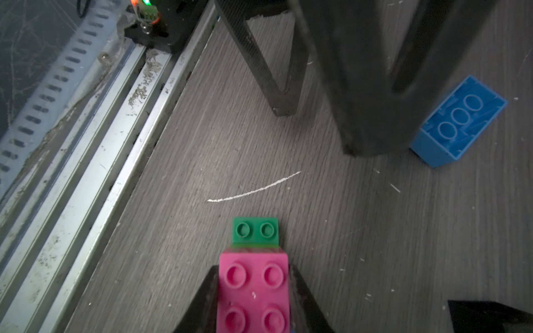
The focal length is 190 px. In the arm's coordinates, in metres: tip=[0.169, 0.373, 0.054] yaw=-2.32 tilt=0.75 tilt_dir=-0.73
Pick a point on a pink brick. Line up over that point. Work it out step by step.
Pink brick: at (253, 287)
Spot straight below the gripper: (258, 274)
Offset right in the image ≈ -0.002 m
Offset up in the image ≈ -0.003 m
Image right, in the arm's axes = (cos(yaw), sin(yaw)) = (cos(-2.32), sin(-2.32)) = (-0.681, -0.732)
Image up, in the arm's axes = (-sin(yaw), cos(yaw)) = (0.732, -0.681)
Move = offset right × image right + offset up × image up = -0.002 × (-0.681, -0.732) + (-0.003) × (0.732, -0.681) = (-0.001, 0.004) m
Goal = tip + move = (0.169, 0.373) + (-0.001, 0.004) = (0.168, 0.377) m
Distance to move = √((-0.001)² + 0.004²) = 0.004 m
Already lined up (within 0.02 m)? 0.004 < 0.02, so yes
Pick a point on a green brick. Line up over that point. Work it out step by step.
Green brick: at (256, 231)
Spot straight below the gripper: (258, 274)
Offset right in the image ≈ -0.001 m
Offset up in the image ≈ 0.019 m
Image right, in the arm's axes = (cos(yaw), sin(yaw)) = (cos(-2.32), sin(-2.32)) = (-0.681, -0.732)
Image up, in the arm's axes = (-sin(yaw), cos(yaw)) = (0.732, -0.681)
Move = offset right × image right + offset up × image up = -0.001 × (-0.681, -0.732) + 0.019 × (0.732, -0.681) = (0.015, -0.012) m
Goal = tip + move = (0.169, 0.373) + (0.015, -0.012) = (0.184, 0.361) m
Distance to move = √(0.015² + (-0.012)²) = 0.019 m
Already lined up (within 0.02 m)? 0.019 < 0.02, so yes
